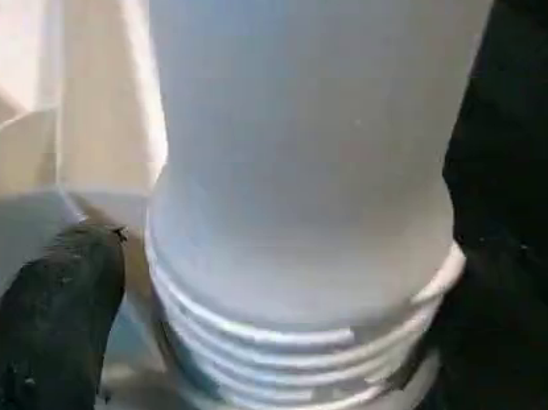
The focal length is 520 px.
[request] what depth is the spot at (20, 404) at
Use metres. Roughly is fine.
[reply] 0.06 m.
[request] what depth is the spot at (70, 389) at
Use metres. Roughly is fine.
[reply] 0.07 m.
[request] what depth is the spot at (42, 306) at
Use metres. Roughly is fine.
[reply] 0.07 m.
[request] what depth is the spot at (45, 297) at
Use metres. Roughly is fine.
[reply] 0.07 m.
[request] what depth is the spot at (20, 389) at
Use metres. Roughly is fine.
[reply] 0.06 m.
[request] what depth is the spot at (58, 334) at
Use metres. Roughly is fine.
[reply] 0.07 m.
